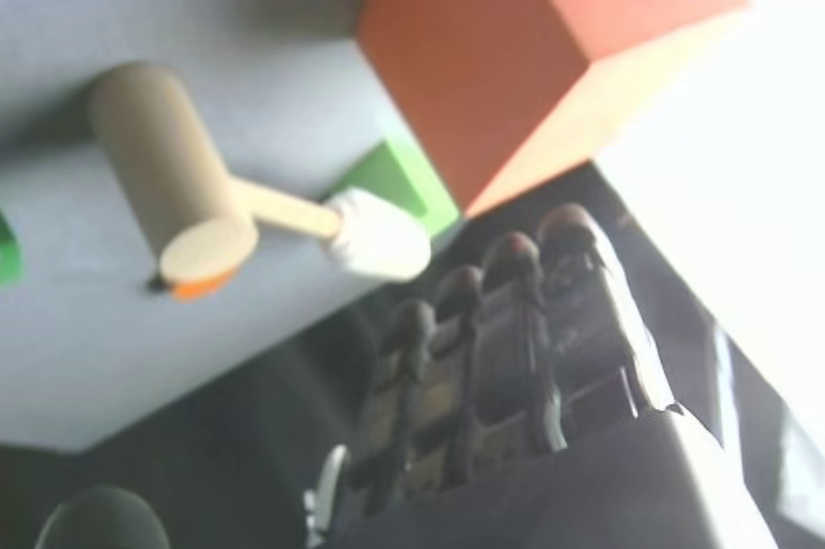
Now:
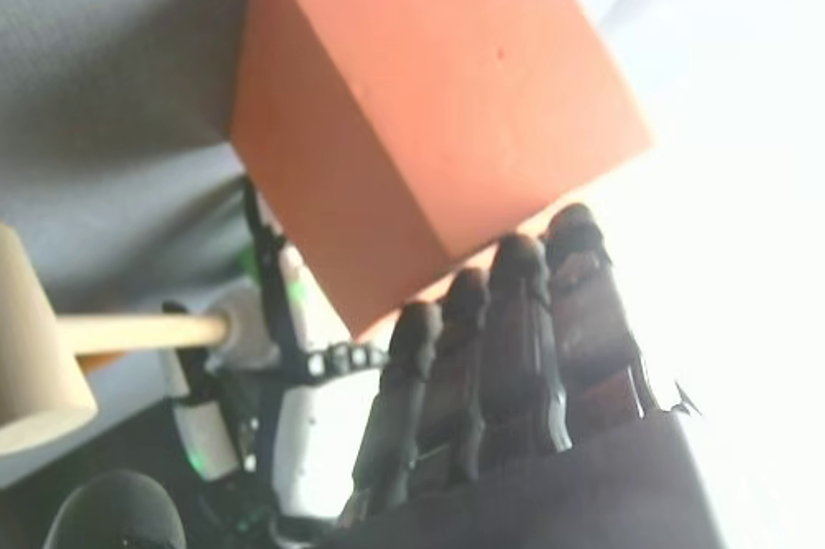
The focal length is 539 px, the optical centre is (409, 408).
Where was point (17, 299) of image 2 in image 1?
[195, 138]
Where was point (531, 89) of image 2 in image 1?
out of view
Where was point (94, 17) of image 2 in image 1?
out of view
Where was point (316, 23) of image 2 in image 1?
out of view
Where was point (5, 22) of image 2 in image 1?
out of view
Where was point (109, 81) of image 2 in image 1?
out of view
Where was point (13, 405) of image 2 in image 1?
[198, 216]
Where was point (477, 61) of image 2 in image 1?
out of view
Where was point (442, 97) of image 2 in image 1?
out of view
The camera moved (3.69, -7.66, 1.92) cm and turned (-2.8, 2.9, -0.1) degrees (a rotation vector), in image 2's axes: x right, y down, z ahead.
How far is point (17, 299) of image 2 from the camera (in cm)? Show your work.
In image 1: (195, 138)
Lens distortion: small
With the camera's turn undone = (195, 138) rotated by (2.8, -2.9, 0.1) degrees = (157, 97)
Parallax in y = 97 - 299 = -202 px
Pixels from centre = 97 - 408 = -311 px
Depth = (focal length * move down - pixels from centre * move ahead) / parallax = (539 * (-7.66) - (-311) * 1.92) / (-202) = (-4128.74 - (-597.12)) / (-202) = -3531.62 / (-202) = 17.5 cm
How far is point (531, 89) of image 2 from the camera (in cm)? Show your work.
In image 1: out of view, so can't triangulate
Depth ~ 16.7 cm
